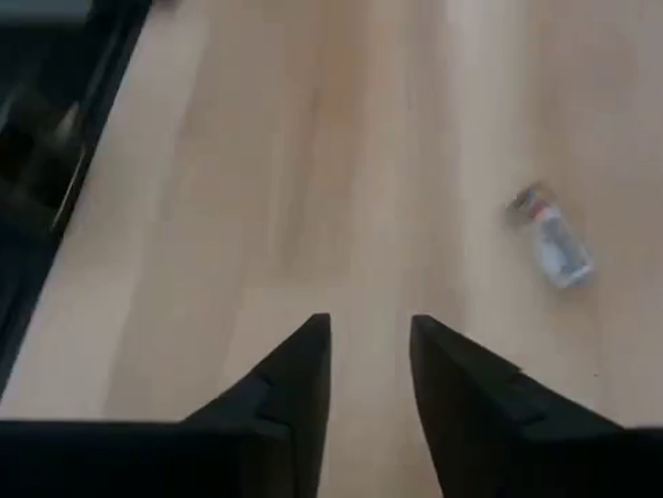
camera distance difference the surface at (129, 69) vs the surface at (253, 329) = 7.8 cm
